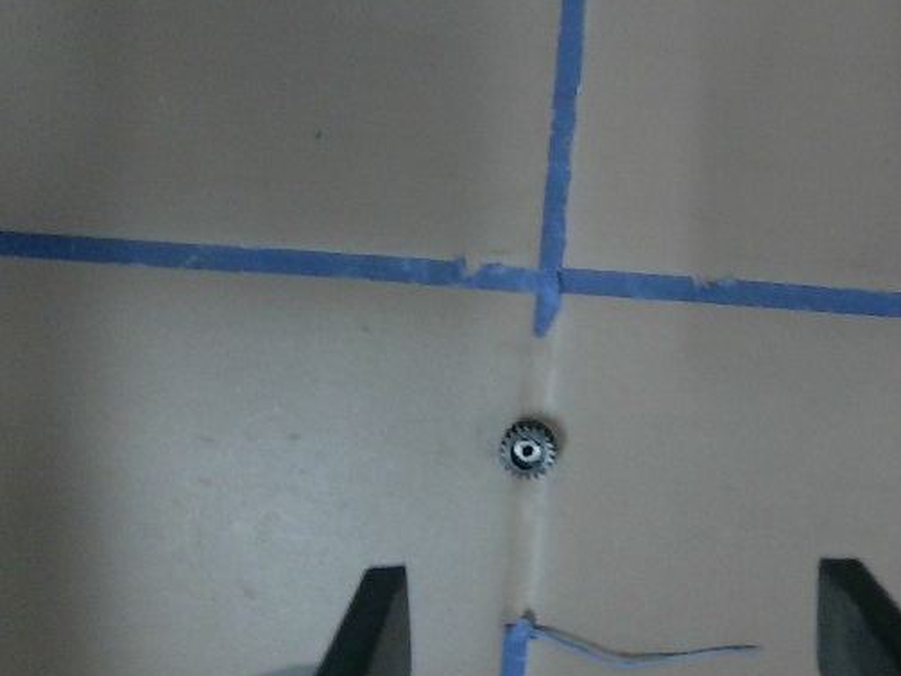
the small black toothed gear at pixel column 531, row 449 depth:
32.9 cm
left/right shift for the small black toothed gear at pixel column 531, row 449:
left 1.9 cm
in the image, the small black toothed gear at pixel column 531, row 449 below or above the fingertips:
above
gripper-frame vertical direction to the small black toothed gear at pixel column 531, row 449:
down
